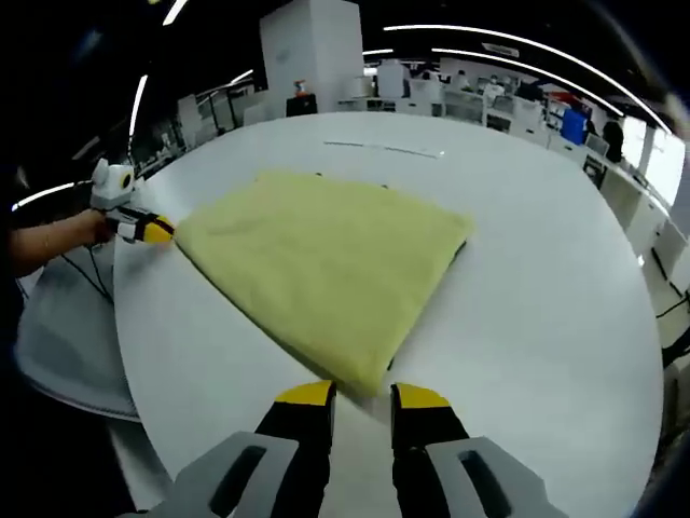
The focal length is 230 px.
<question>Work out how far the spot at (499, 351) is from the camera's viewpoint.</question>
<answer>130 millimeters</answer>
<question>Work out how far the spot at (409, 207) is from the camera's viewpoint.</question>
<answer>242 millimeters</answer>
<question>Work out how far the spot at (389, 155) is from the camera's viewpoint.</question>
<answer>389 millimeters</answer>
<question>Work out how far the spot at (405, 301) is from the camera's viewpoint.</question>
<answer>157 millimeters</answer>
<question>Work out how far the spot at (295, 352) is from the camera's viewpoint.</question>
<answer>147 millimeters</answer>
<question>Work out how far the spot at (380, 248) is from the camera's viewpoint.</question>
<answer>198 millimeters</answer>
